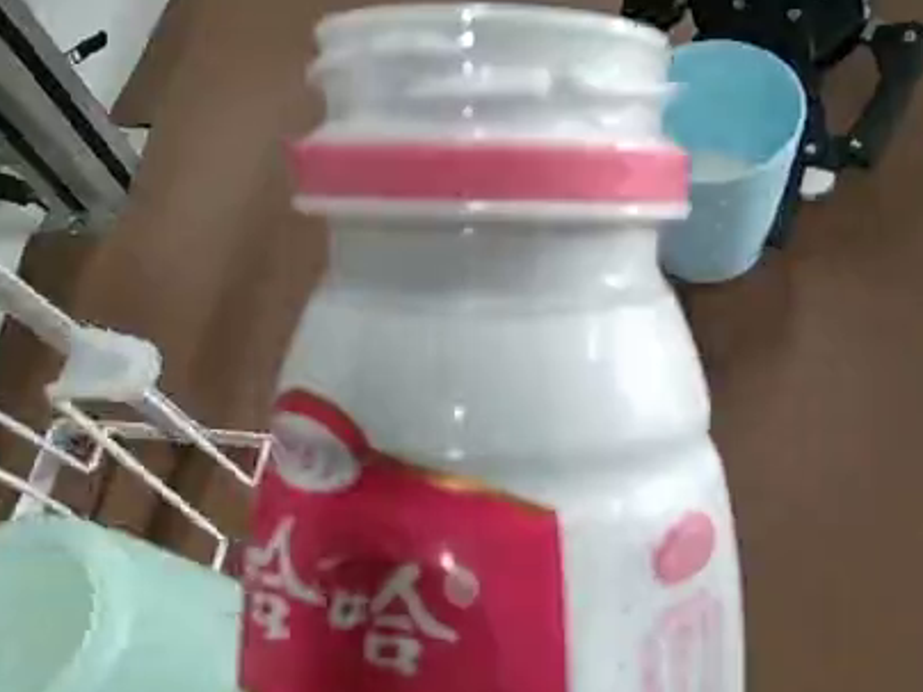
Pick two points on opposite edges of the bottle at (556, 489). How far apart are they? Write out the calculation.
Real span ≈ 4.8 cm
Endpoints: (257, 489), (727, 489)
Apparent span = 727 − 257 = 470 px
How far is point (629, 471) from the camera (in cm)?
8.4
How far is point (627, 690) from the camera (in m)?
0.086
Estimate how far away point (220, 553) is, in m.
0.377
